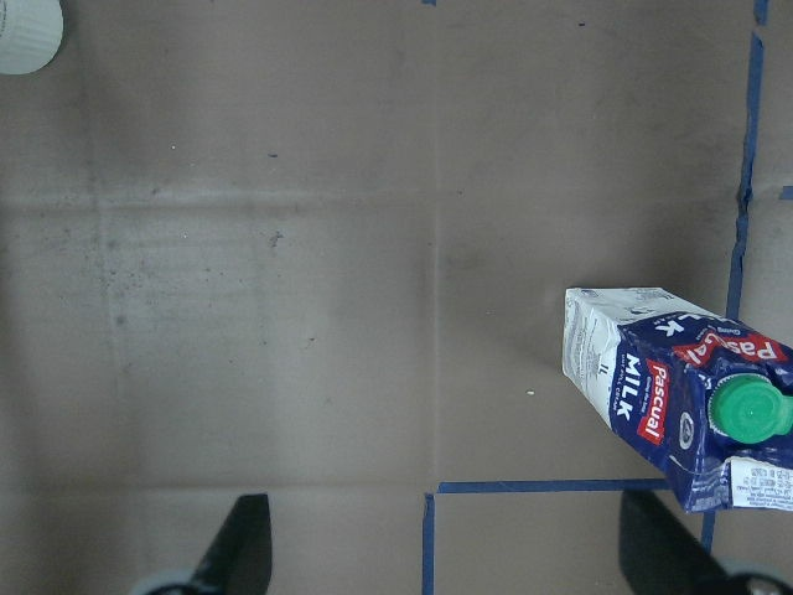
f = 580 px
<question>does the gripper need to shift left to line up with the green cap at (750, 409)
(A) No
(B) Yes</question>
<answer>A</answer>
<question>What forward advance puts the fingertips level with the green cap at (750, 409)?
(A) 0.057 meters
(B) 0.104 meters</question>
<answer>B</answer>
